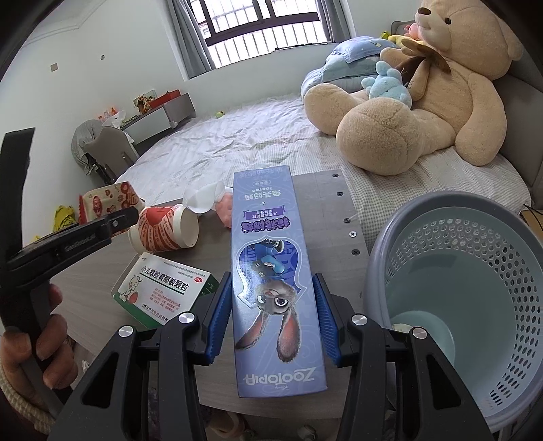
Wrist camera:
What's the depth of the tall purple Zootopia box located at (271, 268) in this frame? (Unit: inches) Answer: 4.4 in
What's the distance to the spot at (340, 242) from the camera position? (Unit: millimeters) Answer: 212 mm
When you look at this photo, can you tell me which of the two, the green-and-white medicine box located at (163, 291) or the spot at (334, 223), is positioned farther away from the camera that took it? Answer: the spot at (334, 223)
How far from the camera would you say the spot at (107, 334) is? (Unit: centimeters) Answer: 18.7 cm
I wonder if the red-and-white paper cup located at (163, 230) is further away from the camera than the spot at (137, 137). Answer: no
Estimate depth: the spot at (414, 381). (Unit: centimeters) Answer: 4.3 cm
